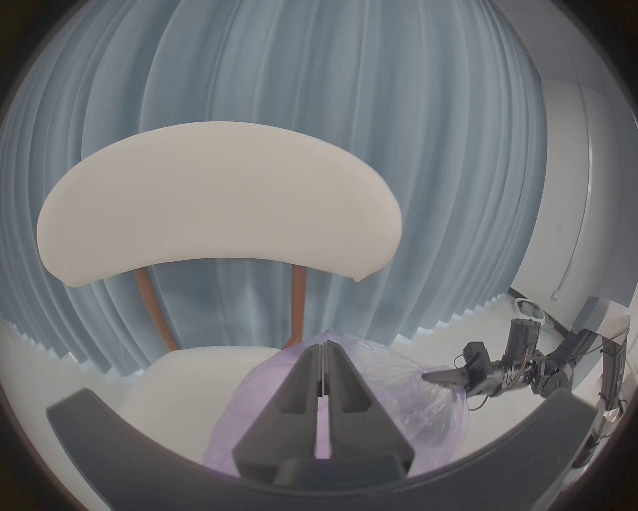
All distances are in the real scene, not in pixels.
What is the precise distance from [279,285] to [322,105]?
43.6 centimetres

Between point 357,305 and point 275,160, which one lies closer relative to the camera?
point 275,160

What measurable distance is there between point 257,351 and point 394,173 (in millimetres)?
516

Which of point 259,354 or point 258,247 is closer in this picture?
point 258,247

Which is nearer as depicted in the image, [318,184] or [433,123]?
[318,184]

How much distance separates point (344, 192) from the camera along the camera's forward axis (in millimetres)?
189

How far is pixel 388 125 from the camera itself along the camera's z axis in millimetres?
360

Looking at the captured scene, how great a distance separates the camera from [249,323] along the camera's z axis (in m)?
0.404

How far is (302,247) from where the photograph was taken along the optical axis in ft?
0.747

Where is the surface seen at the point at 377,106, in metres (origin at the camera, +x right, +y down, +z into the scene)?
(0.154, -0.392, 0.352)

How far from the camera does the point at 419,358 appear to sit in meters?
0.753

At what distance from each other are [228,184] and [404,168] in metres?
0.400

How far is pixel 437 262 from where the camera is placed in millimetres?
675

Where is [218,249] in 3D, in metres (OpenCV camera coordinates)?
(-0.151, -0.010, 0.237)

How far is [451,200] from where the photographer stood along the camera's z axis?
45.9 centimetres

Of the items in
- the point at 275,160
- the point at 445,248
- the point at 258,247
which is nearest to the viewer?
the point at 275,160

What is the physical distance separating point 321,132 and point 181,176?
280mm

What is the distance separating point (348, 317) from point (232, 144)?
0.607 m

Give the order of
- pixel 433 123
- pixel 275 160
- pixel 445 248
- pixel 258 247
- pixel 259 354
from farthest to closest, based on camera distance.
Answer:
pixel 445 248 > pixel 433 123 > pixel 259 354 > pixel 258 247 > pixel 275 160

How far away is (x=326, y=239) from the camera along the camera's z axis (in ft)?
0.697

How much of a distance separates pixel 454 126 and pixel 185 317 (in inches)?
37.52

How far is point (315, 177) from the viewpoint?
19.1 centimetres

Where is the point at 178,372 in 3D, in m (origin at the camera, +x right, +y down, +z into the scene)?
(-0.252, 0.209, 0.217)
